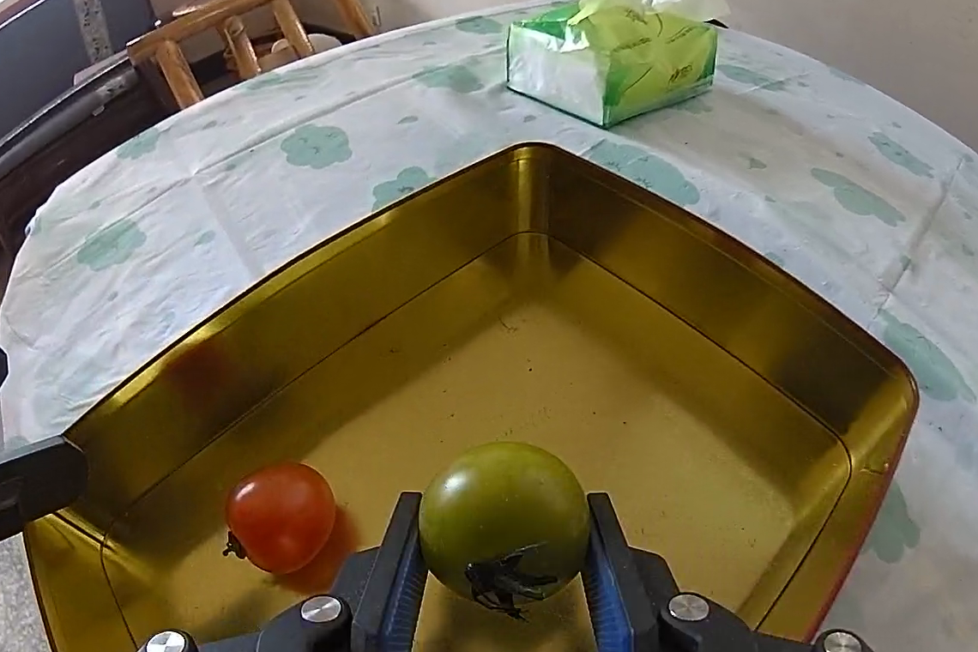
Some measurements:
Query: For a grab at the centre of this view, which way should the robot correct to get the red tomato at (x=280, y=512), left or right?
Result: Left.
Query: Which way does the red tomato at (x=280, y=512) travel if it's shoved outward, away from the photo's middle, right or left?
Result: Left.
